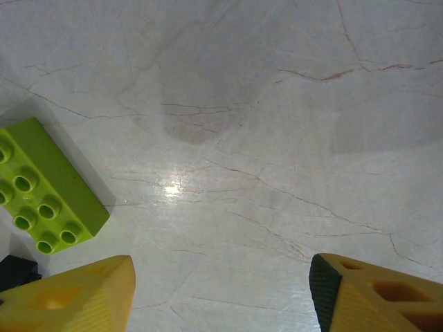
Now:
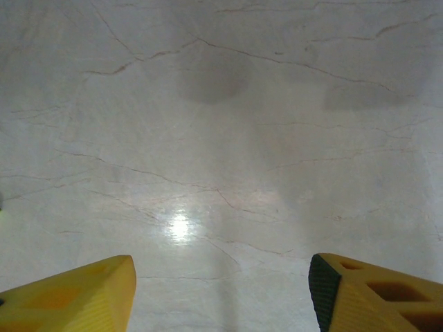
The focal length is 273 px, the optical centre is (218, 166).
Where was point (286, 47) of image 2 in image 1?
out of view
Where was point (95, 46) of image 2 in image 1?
[311, 39]
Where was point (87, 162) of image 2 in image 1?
[242, 180]
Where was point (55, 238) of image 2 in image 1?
[167, 255]
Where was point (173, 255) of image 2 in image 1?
[303, 291]
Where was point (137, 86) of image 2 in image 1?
[347, 101]
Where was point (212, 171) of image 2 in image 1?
[394, 214]
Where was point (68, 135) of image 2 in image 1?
[229, 145]
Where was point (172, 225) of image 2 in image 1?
hidden
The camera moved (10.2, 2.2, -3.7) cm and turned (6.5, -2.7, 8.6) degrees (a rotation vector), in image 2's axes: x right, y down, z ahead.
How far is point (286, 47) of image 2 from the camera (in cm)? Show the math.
Match in image 1: out of view, so can't triangulate
Depth by eye ≈ 14.1 cm
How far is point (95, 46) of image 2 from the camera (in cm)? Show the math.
Match in image 1: (311, 39)
Lens distortion: small
With the camera's turn undone = (311, 39) rotated by (-6.5, 2.7, -8.6) degrees = (303, 60)
Shift in x = 303 − 95 = 208 px
Pixels from centre = 303 − 218 = 85 px
Depth = (focal length × move right − pixels from centre × move ahead) ÷ shift = (273 × 10.2 − 85 × (-3.7)) ÷ 208 = (2784.6 − (-314.5)) ÷ 208 = 3099.1 ÷ 208 = 14.9 cm
